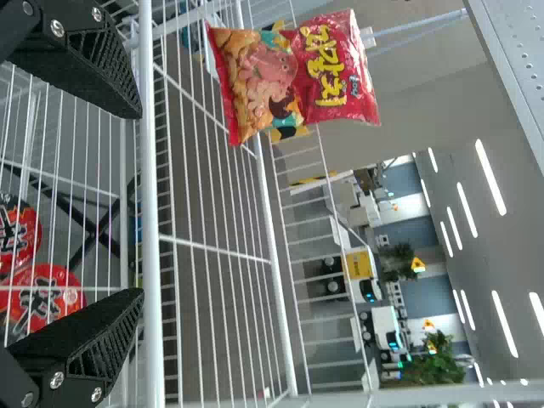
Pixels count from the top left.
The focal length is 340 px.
[request] Find the distance between the point at (382, 99) and the point at (458, 125). Give it in centimetres. Answer in a sentence.
[reply] It's about 64 centimetres.
[request] Find the distance between the point at (468, 93) and the point at (363, 273). Give it in centimetres. Answer in a sentence.
[reply] It's about 329 centimetres.
[request] Find the distance between the point at (460, 43) and the point at (425, 138). Give it in centimetres. Answer in a sentence.
[reply] It's about 64 centimetres.
[request] The point at (458, 125) and the point at (363, 273): which is further from the camera? Tell me briefly.
[reply] the point at (363, 273)
[request] camera to the point at (382, 99) distance pls
Give it in centimetres. Tell me briefly.
[reply] 157 centimetres from the camera.
[request] Compute the depth of the point at (476, 104) in camera coordinates. Give it in centimetres. Tell me briefly.
[reply] 172 centimetres.
